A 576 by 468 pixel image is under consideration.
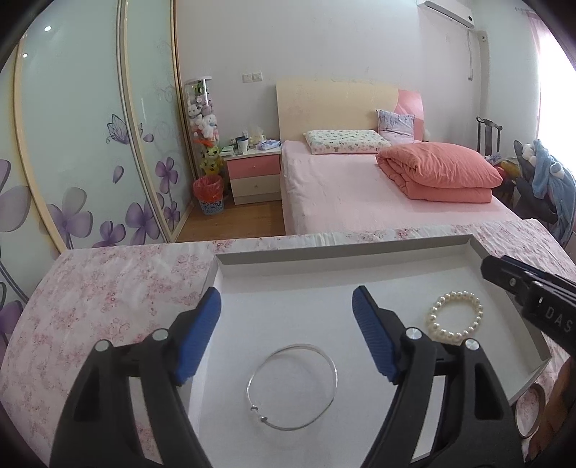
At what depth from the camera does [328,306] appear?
197mm

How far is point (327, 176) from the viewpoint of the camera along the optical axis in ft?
3.980

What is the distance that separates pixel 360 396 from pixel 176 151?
1947 millimetres

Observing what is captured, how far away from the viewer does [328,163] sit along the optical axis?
136.1cm

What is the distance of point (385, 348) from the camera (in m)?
0.069

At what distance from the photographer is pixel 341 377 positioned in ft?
0.464

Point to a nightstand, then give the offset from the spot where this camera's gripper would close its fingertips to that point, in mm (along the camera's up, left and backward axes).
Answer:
[254,173], offset (537, 268, -1614)

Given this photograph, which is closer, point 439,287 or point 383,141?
point 439,287

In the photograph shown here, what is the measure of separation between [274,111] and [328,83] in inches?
21.73

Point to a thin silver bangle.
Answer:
(292, 387)

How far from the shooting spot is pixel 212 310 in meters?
0.099

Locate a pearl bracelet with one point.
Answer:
[454, 317]

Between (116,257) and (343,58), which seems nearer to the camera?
(116,257)

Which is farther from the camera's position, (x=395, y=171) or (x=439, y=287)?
(x=395, y=171)

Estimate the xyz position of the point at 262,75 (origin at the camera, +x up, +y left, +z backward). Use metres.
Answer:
(1.392, 0.219, -1.564)

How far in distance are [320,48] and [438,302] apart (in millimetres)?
2126

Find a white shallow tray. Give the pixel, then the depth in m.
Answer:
(324, 259), 0.227 m

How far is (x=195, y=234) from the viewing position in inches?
62.69

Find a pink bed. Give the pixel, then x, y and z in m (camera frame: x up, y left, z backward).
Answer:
(360, 194), at (0.195, -0.356, -1.026)

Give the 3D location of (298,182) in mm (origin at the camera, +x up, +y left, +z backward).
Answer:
(282, -59, -1174)

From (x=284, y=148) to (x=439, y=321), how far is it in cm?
172.7

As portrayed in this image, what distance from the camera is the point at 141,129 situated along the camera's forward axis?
1.068 metres
